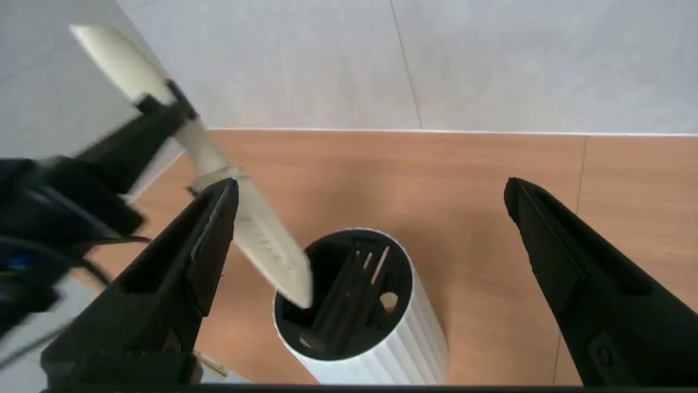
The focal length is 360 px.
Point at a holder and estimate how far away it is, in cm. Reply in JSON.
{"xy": [365, 322], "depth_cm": 32.6}
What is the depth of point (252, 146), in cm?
105.2
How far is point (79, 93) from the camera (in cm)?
87.7
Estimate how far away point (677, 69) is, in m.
0.488
